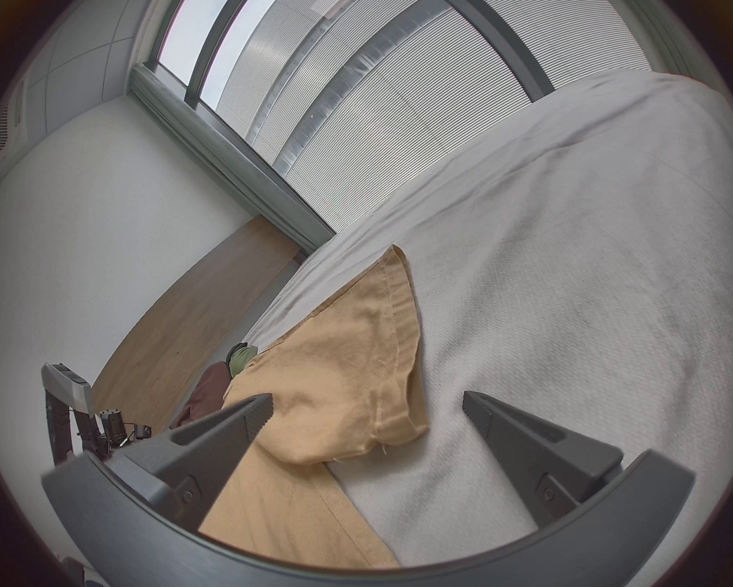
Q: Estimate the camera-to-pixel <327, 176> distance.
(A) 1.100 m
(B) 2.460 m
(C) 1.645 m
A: (A)
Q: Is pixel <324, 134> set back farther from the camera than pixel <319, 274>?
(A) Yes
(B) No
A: (A)
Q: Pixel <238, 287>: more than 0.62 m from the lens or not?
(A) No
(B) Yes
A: (B)
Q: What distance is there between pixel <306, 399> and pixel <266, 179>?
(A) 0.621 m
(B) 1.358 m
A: (B)
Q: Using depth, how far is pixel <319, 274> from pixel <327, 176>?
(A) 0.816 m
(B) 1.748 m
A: (A)
